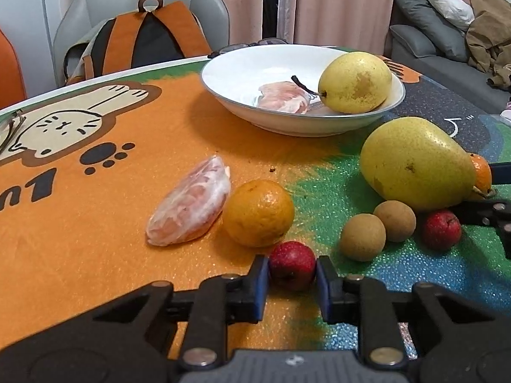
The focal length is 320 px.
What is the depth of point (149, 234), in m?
0.175
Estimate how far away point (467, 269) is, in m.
0.178
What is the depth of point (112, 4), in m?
0.631
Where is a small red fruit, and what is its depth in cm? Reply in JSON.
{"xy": [293, 265], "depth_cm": 14.6}
